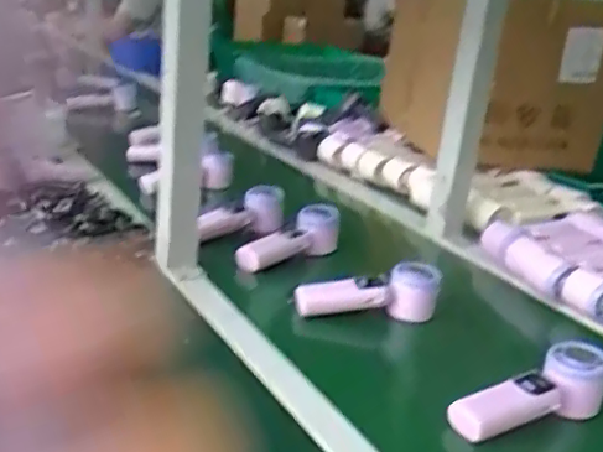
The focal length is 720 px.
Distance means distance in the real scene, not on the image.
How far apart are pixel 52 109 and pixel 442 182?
0.709m

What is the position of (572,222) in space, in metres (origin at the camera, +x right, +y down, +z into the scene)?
(0.416, -0.004, 1.135)

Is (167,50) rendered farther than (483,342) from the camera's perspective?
No

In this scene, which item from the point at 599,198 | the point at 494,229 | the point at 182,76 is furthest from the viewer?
the point at 599,198

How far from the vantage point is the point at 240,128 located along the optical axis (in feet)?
5.697

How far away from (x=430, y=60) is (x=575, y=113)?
305 millimetres

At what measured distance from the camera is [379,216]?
1325 mm

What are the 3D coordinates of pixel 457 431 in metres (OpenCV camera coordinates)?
(0.137, 0.181, 0.632)

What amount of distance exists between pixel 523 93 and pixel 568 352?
687 mm

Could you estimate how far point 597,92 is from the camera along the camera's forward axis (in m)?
1.358

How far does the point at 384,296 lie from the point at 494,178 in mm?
589

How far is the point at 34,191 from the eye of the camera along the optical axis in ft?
3.769

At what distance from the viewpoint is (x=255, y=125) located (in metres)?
1.744

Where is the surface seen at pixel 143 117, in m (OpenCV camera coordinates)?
(-0.404, -0.276, 1.845)

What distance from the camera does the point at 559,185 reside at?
1.310 metres

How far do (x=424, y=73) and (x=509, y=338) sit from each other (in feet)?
2.147

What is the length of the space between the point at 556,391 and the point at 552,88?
0.780 metres

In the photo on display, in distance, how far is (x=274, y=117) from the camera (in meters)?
1.722

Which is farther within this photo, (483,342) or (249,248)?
(483,342)

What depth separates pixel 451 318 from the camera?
1092 mm

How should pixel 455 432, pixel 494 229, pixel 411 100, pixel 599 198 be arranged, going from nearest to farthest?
pixel 455 432
pixel 494 229
pixel 599 198
pixel 411 100

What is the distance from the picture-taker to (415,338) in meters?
1.112

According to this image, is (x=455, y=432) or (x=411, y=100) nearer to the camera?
(x=455, y=432)
